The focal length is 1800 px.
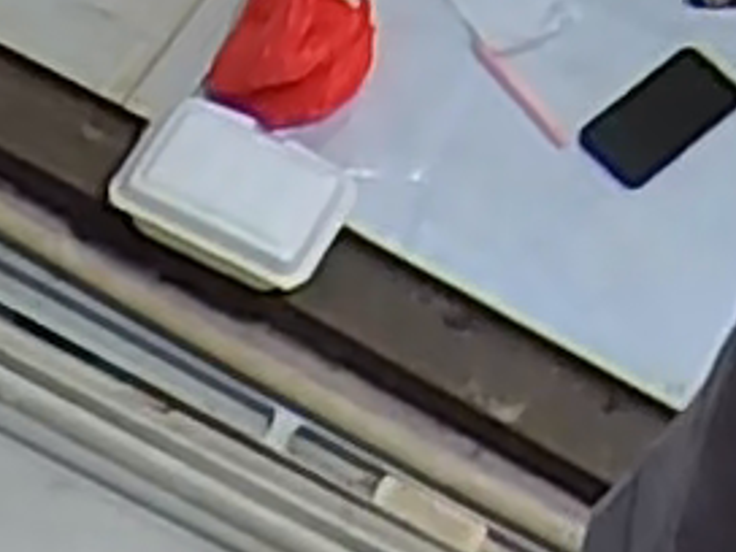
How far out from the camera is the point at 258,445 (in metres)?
1.505

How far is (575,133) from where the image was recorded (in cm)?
168.9

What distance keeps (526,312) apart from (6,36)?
538mm

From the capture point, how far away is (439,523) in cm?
149.3

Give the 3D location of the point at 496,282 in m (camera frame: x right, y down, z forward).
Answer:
(0.112, 0.006, 1.584)

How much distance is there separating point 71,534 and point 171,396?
0.473 ft

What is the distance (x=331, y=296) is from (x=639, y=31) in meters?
0.446

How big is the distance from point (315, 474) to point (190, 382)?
136 mm

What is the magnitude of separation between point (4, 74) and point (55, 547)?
0.444 metres

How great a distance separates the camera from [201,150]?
1527 mm

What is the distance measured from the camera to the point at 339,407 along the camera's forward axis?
5.025 feet

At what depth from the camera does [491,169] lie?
164.5 centimetres

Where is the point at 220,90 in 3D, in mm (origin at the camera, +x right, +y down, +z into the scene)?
(-131, -164, 1604)

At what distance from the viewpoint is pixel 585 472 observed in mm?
1521

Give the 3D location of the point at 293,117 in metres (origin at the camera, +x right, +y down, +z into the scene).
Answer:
(-0.067, -0.142, 1.621)

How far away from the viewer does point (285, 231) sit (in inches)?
60.63

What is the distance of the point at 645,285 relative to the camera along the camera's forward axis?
1.583 metres
